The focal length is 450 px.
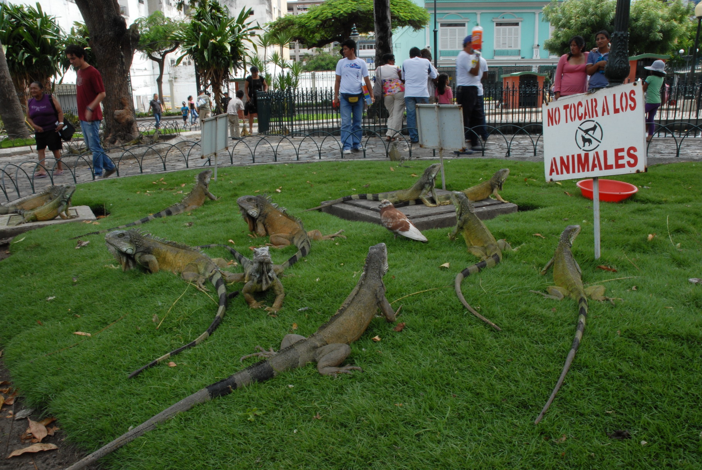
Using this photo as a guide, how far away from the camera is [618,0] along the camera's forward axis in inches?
290

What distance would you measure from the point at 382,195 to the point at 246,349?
3.67m

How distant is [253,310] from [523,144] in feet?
34.9

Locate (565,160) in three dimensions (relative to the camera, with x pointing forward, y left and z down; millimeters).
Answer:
(4164, -1986, -689)

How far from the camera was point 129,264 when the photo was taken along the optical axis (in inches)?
180

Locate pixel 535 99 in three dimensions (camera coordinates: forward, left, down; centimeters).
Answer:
(1850, -762, -559)

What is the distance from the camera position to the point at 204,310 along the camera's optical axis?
373cm

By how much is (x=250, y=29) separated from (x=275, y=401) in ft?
68.1

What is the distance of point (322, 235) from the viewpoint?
5168 mm

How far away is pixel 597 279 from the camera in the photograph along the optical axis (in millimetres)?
3822

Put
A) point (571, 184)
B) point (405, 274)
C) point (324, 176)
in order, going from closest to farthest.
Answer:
1. point (405, 274)
2. point (571, 184)
3. point (324, 176)

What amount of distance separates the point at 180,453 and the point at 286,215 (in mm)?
3244

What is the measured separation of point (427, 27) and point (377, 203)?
43851mm

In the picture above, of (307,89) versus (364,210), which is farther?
(307,89)

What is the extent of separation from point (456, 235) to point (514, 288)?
1.37 metres

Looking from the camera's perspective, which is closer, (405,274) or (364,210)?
(405,274)

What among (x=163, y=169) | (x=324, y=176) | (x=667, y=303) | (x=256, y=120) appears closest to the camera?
(x=667, y=303)

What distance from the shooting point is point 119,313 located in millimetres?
3836

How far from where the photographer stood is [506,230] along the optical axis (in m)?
4.96

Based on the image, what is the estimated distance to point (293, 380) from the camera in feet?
9.20

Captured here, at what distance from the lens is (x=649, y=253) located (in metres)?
4.31

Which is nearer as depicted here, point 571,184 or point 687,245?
point 687,245

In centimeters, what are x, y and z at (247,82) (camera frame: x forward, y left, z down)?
(1847, 427, -628)
